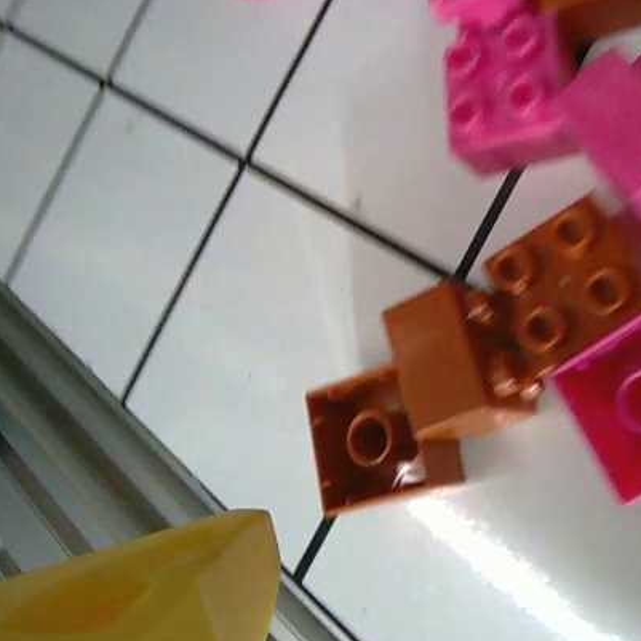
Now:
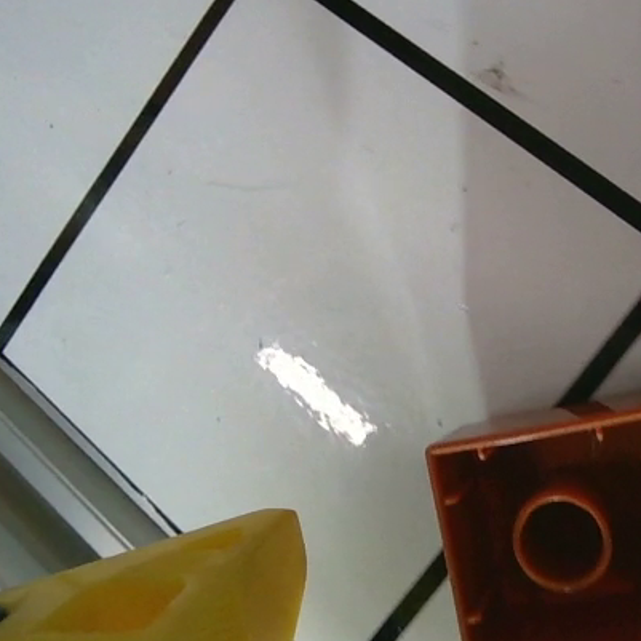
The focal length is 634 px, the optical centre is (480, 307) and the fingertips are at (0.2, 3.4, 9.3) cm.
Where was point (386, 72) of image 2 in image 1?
[309, 215]
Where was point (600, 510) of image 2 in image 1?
[386, 421]
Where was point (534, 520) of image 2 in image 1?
[356, 429]
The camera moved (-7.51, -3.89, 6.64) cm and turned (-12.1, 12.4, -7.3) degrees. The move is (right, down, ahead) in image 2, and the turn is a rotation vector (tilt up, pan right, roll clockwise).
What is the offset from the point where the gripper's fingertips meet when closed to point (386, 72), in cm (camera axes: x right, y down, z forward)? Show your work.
Same point in image 1: (309, 215)
Lens distortion: small
Corrected for the turn = (309, 215) rotated by (12.1, -12.4, 7.3) degrees = (158, 22)
Shift in x = 158 - 386 = -228 px
Pixels from centre = 158 - 480 = -322 px
Depth = (focal length · move right - pixels from centre · move ahead) / shift = (634 · (-7.51) - (-322) · 6.64) / (-228) = (-4761.34 - (-2138.08)) / (-228) = -2623.26 / (-228) = 11.5 cm
Right of the camera = (x - centre x) · depth / focal length = (386 - 480) · 11.5 / 634 = -1.7 cm
Down from the camera = (y - centre y) · depth / focal length = (72 - 307) · 11.5 / 634 = -4.3 cm
From the fingertips = (right, down, depth) - fingertips = (-1.7, -4.3, 11.5) - (0.2, 3.4, 9.3) = (-1.9, -7.7, 2.2) cm
Would closing now pinch that exact spot? no
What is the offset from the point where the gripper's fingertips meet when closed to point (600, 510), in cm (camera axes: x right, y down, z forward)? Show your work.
Same point in image 1: (386, 421)
Lens distortion: small
Corrected for the turn = (386, 421) rotated by (12.1, -12.4, 7.3) degrees = (235, 266)
Shift in x = 235 - 600 = -365 px
Pixels from centre = 235 - 480 = -245 px
Depth = (focal length · move right - pixels from centre · move ahead) / shift = (634 · (-7.51) - (-245) · 6.64) / (-365) = (-4761.34 - (-1626.8)) / (-365) = -3134.54 / (-365) = 8.6 cm
Right of the camera = (x - centre x) · depth / focal length = (600 - 480) · 8.6 / 634 = 1.6 cm
Down from the camera = (y - centre y) · depth / focal length = (510 - 307) · 8.6 / 634 = 2.8 cm
From the fingertips = (right, down, depth) - fingertips = (1.6, 2.8, 8.6) - (0.2, 3.4, 9.3) = (1.4, -0.6, -0.7) cm
Would closing now pinch that exact spot? yes
